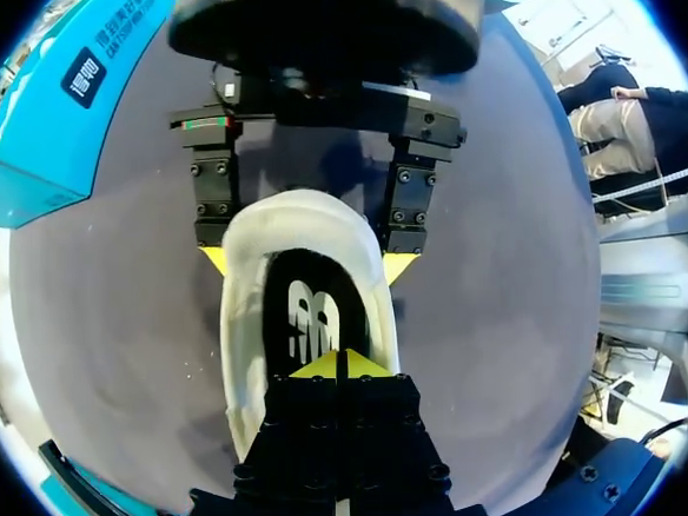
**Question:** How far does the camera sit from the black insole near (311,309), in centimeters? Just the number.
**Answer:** 13

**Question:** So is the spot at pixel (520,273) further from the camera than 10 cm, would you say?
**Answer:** yes

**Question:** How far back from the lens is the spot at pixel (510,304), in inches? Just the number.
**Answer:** 8

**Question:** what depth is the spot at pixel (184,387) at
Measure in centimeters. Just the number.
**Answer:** 15

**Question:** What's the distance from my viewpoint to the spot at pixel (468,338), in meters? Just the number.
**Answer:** 0.19

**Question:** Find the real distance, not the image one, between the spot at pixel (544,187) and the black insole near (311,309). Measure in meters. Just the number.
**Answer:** 0.28

